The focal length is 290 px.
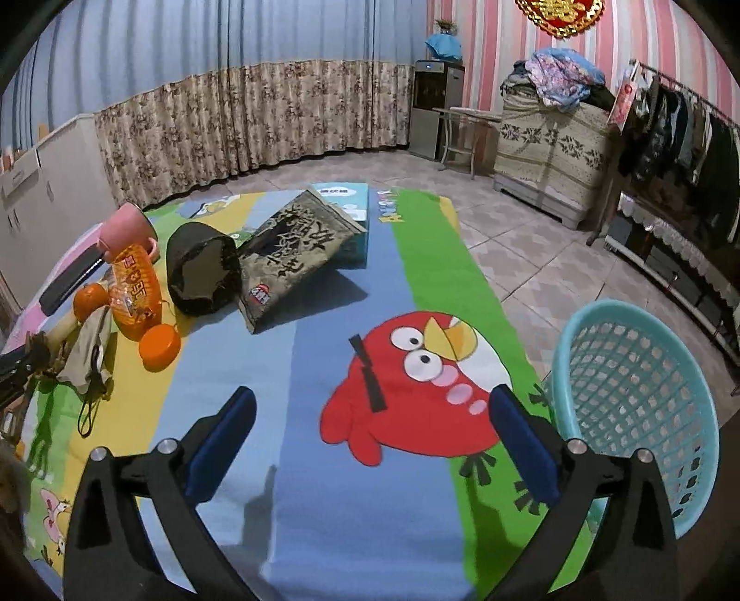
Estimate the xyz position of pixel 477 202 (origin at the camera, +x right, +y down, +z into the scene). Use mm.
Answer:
(690, -651, 1676)

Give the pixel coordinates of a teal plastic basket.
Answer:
(638, 407)

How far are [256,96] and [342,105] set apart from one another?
804 millimetres

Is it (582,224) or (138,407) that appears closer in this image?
(138,407)

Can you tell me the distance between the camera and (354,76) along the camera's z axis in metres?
1.952

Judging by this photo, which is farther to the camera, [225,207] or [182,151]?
[182,151]

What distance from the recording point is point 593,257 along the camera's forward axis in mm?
1285

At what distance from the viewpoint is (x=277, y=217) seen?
251 millimetres

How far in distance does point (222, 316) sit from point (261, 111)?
7.592ft

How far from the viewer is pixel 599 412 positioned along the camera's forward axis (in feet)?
0.911

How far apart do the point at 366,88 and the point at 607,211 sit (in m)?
2.270

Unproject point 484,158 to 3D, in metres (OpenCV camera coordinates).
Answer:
(0.990, -1.269, 2.125)

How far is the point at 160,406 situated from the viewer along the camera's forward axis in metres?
0.150

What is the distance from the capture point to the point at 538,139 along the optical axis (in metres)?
1.411

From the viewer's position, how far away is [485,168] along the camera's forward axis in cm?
214.6

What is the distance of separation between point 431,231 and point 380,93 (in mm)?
2653

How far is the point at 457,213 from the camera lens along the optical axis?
1519 millimetres

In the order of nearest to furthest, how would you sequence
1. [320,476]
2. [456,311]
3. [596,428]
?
[320,476] < [456,311] < [596,428]
